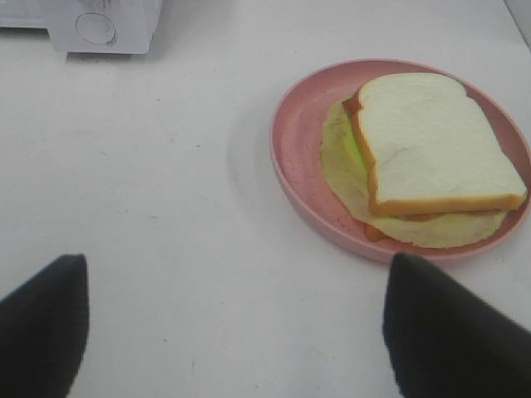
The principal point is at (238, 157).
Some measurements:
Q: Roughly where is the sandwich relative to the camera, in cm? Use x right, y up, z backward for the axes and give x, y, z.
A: (13.0, -0.6, -38.8)
